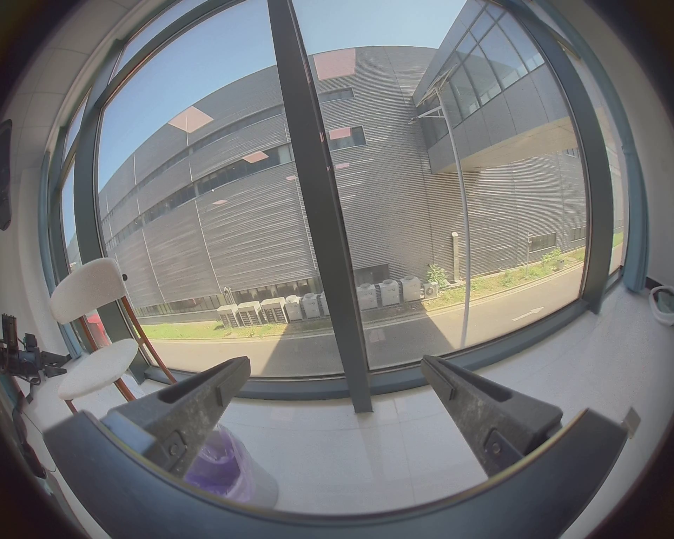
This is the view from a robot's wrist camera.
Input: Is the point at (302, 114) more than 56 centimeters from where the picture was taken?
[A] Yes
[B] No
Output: B
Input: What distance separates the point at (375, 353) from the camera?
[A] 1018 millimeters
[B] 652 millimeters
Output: B
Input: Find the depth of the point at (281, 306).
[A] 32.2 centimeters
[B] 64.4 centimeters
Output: B
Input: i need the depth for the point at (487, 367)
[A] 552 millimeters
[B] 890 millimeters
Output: A
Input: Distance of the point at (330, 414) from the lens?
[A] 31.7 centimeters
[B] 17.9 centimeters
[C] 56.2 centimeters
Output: C
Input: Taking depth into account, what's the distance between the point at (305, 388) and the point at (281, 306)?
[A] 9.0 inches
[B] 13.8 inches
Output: B
